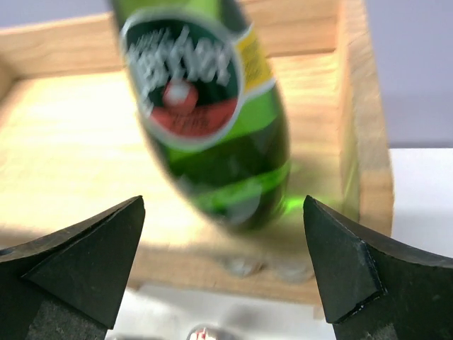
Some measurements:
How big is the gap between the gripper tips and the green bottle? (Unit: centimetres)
6.5 centimetres.
